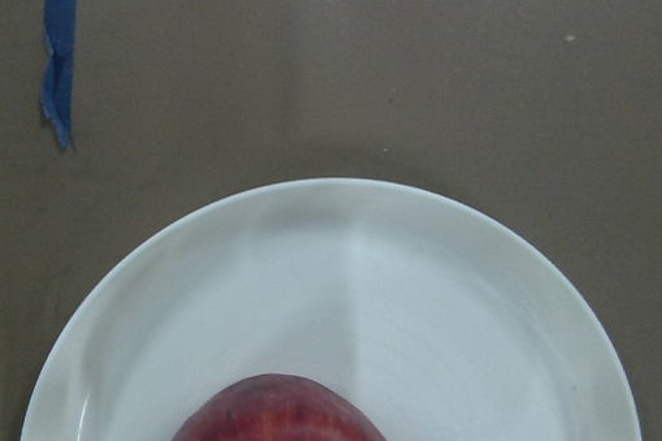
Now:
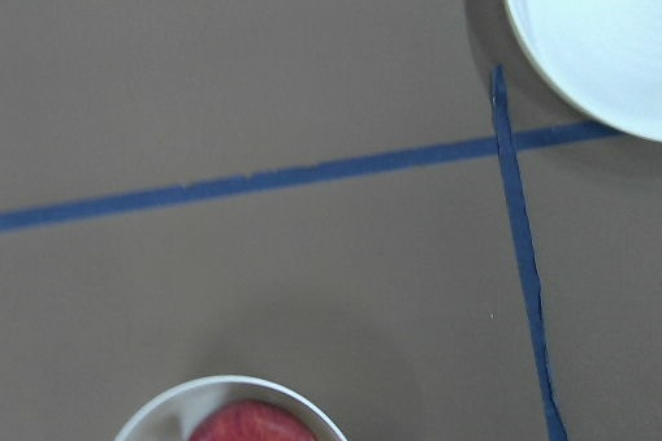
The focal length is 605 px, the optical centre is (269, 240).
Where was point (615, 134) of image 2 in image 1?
out of view
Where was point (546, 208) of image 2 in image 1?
out of view
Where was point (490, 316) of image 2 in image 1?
out of view
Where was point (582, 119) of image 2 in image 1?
out of view
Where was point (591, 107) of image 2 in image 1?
out of view
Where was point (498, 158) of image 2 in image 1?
out of view
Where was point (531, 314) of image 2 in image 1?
out of view
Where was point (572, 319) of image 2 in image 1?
out of view
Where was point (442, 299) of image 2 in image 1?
out of view
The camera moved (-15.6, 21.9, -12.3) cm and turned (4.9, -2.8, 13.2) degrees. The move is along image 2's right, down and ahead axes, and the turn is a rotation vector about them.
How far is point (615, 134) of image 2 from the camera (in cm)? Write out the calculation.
In image 1: out of view, so can't triangulate
Estimated depth ≈ 30.9 cm
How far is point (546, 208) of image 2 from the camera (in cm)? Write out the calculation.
In image 1: out of view, so can't triangulate
Estimated depth ≈ 30.7 cm
